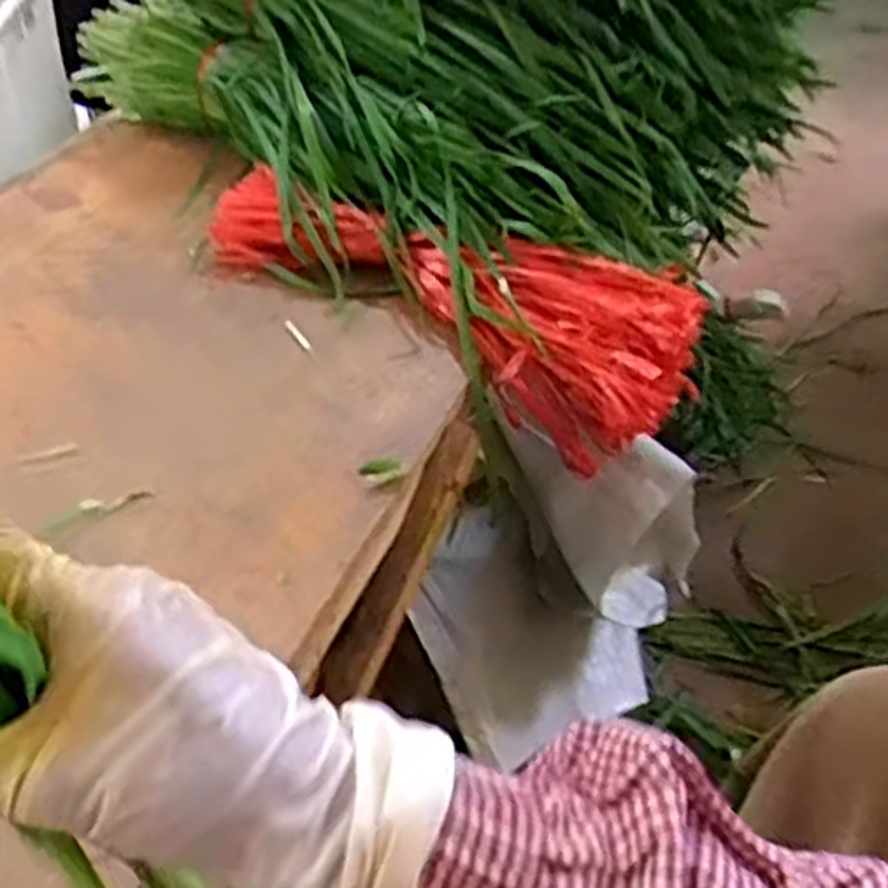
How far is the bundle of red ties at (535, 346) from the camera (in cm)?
67.6
